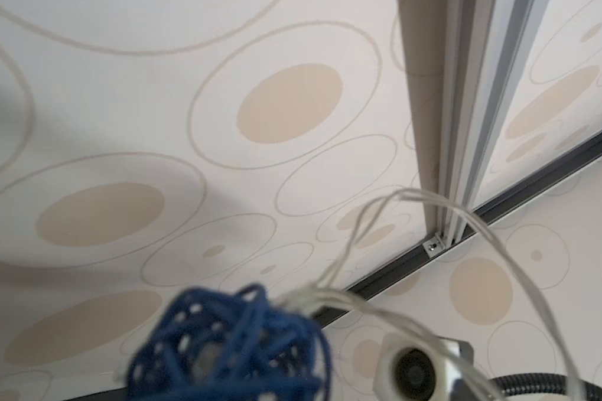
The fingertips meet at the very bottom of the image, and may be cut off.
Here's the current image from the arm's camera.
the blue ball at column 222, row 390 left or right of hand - Left.
